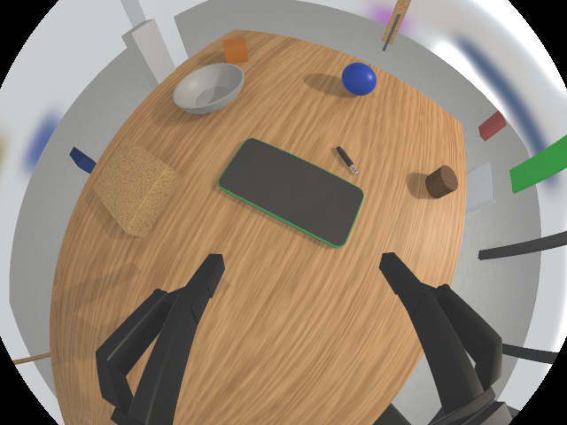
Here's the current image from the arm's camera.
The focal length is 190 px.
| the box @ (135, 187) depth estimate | 7 in |
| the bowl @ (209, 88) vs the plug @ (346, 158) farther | the bowl |
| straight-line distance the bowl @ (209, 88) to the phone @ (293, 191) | 9 in |
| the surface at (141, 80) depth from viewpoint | 59 in |
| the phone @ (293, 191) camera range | 8 in |
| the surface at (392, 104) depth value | 10 in |
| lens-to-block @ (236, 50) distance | 10 in |
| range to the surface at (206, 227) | 8 in |
